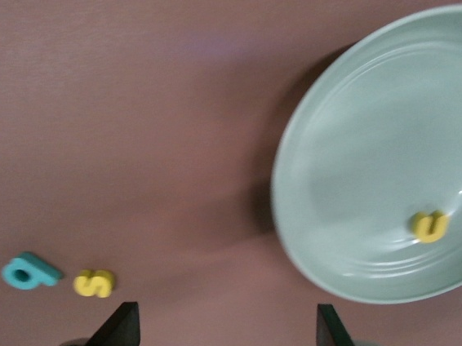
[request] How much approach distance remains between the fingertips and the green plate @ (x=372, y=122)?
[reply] ~2.1 inches
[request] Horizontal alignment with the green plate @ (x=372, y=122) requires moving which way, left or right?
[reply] Right
